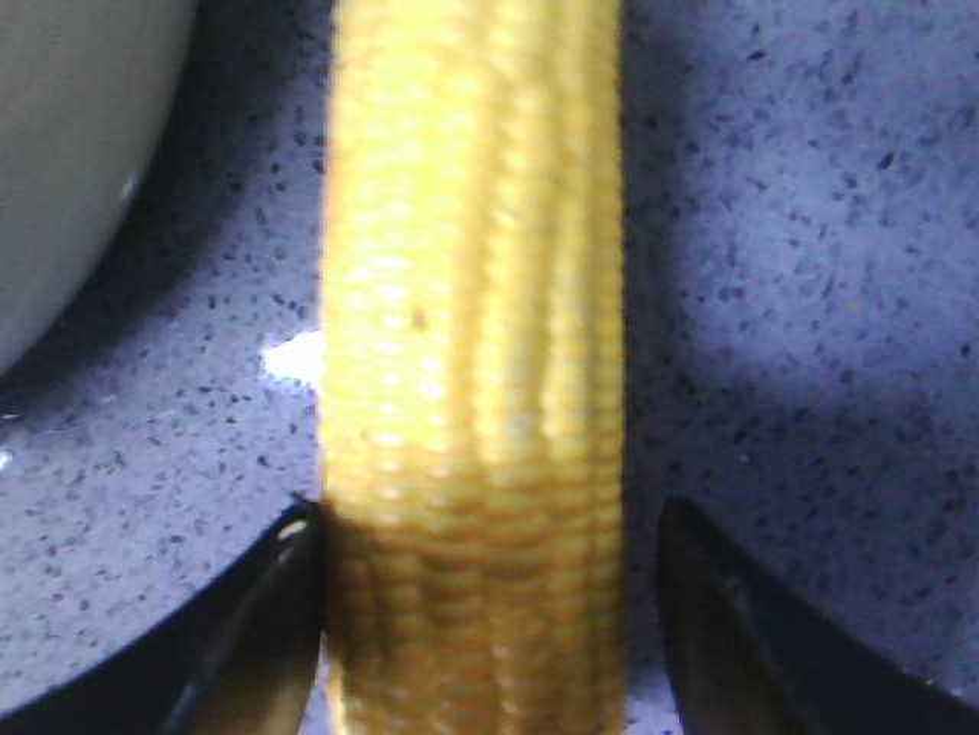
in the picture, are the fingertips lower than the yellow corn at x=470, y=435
yes

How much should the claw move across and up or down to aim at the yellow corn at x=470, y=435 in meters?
left by 0.004 and up by 0.029

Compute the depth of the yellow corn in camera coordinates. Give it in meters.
0.093

